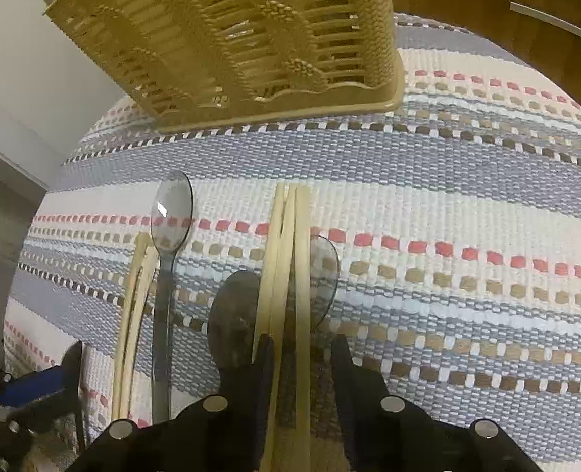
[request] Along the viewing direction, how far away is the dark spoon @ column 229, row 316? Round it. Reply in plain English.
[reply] Approximately 0.15 m.
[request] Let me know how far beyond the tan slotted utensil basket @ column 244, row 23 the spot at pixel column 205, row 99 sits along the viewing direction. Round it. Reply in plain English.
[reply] The spot at pixel column 205, row 99 is farther by 0.06 m.
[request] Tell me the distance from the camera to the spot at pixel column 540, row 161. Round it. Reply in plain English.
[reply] 0.13 m.
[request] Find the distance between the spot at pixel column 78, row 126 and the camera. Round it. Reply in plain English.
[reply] About 0.44 m from the camera.
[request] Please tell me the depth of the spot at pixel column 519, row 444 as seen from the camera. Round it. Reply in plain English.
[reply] Roughly 0.08 m.
